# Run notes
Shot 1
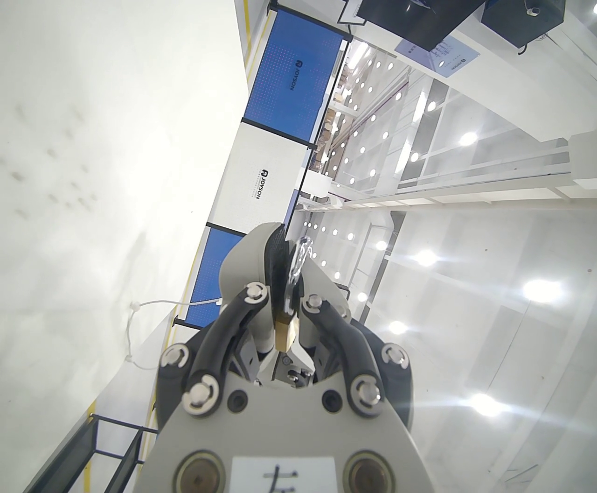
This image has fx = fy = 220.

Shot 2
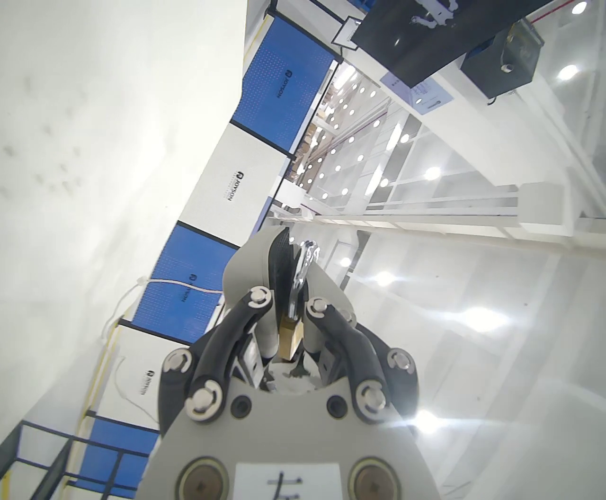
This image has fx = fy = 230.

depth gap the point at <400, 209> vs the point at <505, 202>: 2.4m
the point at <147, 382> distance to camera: 3.2m
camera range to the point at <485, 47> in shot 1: 2.2m
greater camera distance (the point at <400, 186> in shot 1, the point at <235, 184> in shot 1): The point at <400, 186> in shot 1
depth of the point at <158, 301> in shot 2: 3.0m
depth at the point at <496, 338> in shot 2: 5.0m
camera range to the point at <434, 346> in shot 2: 6.2m
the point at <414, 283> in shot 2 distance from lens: 7.3m
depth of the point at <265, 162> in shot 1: 3.0m
